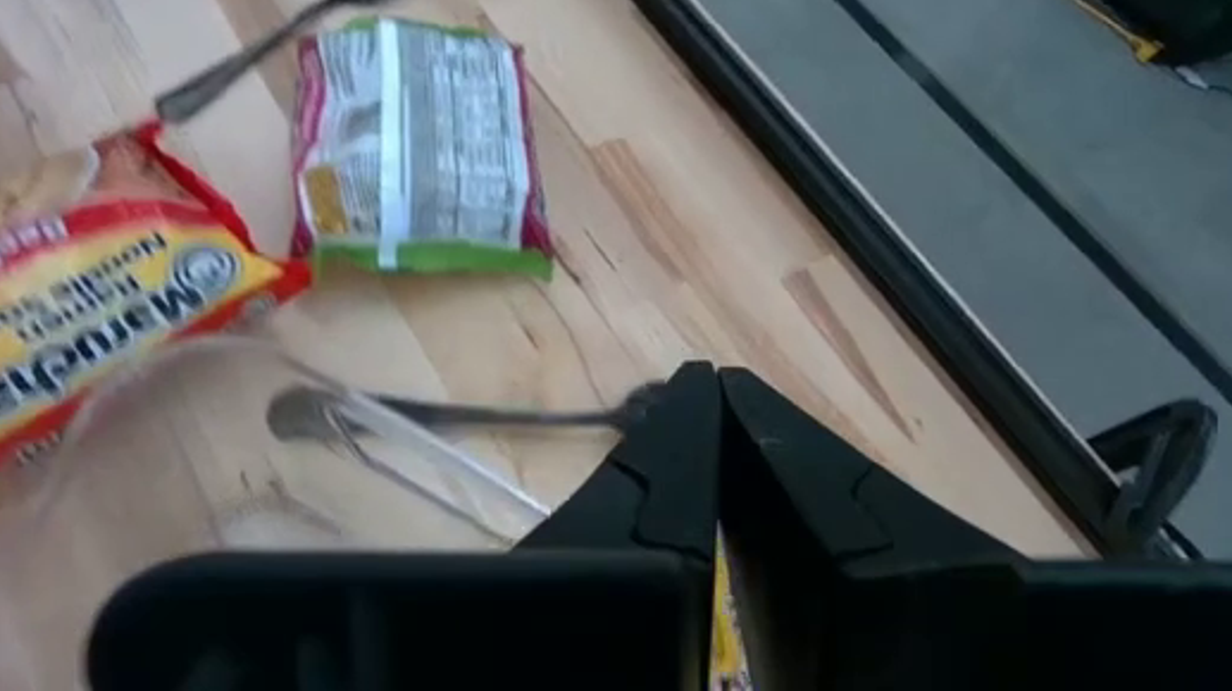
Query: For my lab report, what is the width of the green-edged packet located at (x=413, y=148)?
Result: About 10.3 cm.
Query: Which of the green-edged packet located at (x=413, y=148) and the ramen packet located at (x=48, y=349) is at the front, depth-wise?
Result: The ramen packet.
